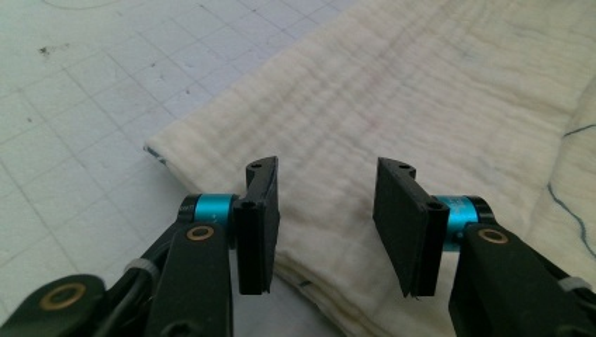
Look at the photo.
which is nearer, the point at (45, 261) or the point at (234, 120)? The point at (45, 261)
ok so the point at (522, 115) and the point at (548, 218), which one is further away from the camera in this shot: The point at (522, 115)
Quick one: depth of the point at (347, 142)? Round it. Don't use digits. Thirteen centimetres
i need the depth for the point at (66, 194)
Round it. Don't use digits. Eleven centimetres
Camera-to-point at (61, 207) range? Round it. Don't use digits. Eleven centimetres
